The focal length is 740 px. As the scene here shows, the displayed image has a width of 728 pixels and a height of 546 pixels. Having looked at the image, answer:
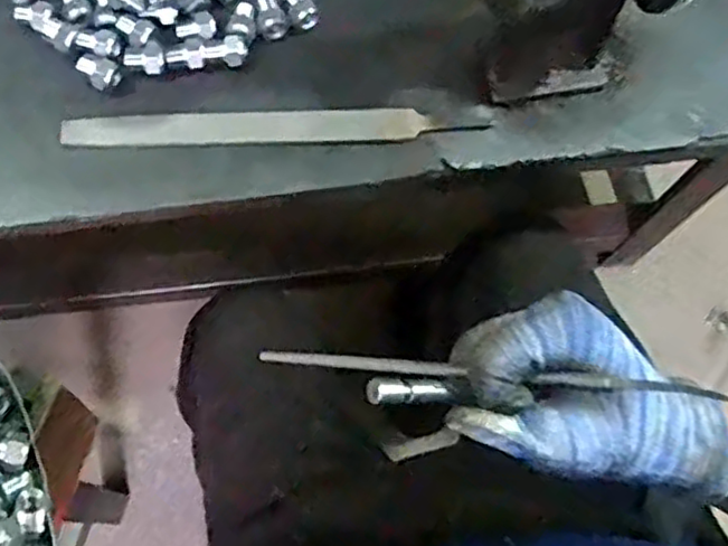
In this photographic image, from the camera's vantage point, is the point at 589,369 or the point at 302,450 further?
the point at 302,450

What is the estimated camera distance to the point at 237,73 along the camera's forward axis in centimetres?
52.5

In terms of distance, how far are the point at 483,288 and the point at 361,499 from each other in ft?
0.843

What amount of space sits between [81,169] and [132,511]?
2.035 feet

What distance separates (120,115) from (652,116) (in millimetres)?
382

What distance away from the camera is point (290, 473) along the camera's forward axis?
0.563 m

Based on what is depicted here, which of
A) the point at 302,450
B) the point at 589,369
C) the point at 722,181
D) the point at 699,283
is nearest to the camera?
the point at 589,369

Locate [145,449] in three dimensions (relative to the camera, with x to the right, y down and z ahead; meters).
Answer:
(-0.302, 0.242, 0.994)

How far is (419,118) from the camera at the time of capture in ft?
1.746

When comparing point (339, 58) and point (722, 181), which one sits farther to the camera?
point (722, 181)

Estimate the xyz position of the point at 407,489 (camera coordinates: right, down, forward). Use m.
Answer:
(0.026, 0.151, 0.543)

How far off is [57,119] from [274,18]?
6.90 inches

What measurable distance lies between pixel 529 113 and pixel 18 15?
387 millimetres

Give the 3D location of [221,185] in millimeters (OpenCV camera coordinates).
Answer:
(-101, -62, 509)

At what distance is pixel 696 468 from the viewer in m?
0.345

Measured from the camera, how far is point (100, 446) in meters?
0.982

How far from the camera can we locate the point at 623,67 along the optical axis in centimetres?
56.9

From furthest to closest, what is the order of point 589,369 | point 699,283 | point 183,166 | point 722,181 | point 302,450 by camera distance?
point 699,283 → point 722,181 → point 302,450 → point 183,166 → point 589,369

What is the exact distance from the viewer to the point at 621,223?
1.098m

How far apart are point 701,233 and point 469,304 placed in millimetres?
561

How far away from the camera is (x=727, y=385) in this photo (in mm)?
1243

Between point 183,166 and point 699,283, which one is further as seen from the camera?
point 699,283

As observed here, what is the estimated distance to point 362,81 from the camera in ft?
1.806
